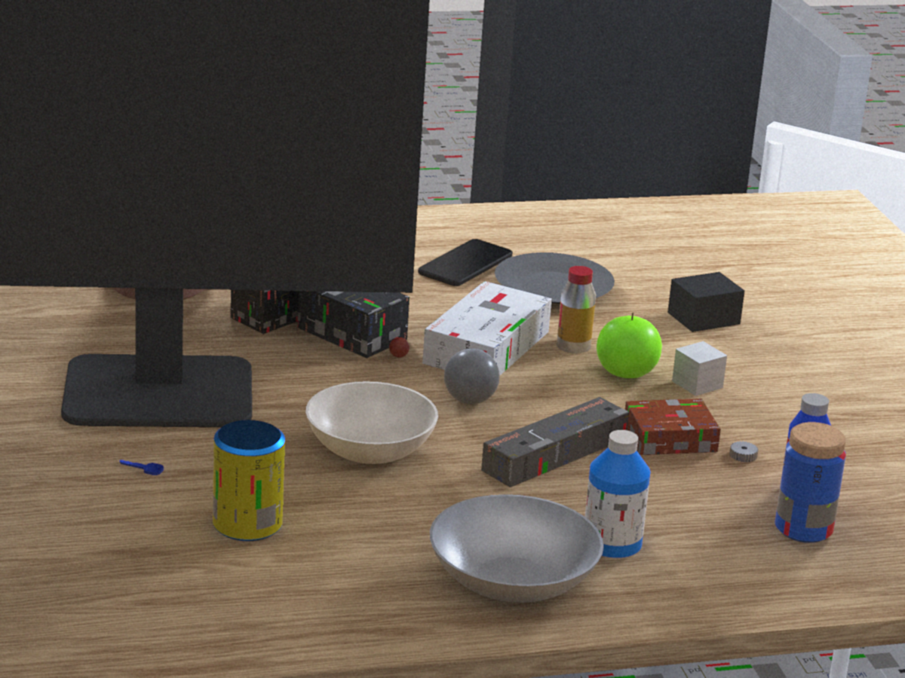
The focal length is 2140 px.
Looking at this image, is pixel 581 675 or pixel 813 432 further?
pixel 581 675

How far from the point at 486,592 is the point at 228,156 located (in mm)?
606

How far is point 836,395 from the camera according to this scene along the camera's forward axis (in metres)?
2.645

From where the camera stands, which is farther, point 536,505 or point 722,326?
point 722,326

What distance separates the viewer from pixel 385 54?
2.376 m

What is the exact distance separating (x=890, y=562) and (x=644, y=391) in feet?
1.441

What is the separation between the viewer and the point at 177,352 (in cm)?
252.6

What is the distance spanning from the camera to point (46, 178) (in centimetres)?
240.4

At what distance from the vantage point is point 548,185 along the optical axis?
3.923 metres

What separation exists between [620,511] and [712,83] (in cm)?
181.2

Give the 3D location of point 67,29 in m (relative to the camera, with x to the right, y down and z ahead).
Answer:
(-0.419, -0.338, 2.330)

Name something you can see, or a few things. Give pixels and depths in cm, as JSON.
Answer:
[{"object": "gear", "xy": [743, 451], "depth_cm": 247.8}, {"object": "box", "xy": [489, 325], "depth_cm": 265.1}]

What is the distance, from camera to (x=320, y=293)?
2.676 metres

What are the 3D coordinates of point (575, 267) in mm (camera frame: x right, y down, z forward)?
(155, -89, 2687)

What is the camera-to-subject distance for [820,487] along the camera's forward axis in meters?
2.285

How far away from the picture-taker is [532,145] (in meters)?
3.880

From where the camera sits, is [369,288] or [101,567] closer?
[101,567]

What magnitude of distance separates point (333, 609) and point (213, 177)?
55.1 centimetres
